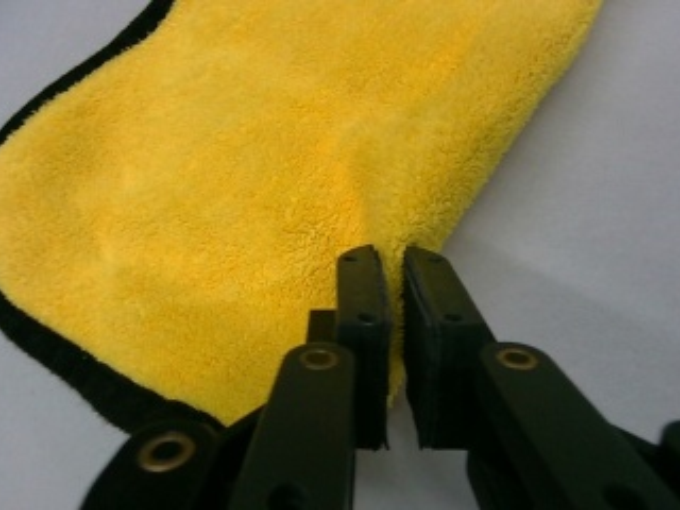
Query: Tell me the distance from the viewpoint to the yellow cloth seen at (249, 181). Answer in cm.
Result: ~12.4cm
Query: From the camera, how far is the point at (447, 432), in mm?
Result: ~75mm
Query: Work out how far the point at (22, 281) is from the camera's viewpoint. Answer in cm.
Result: ~12.9cm
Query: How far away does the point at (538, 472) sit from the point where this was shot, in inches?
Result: ~1.9in
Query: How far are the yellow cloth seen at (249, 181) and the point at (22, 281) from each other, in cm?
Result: ~7.0cm
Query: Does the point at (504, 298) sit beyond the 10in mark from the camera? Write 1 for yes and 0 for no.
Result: 0
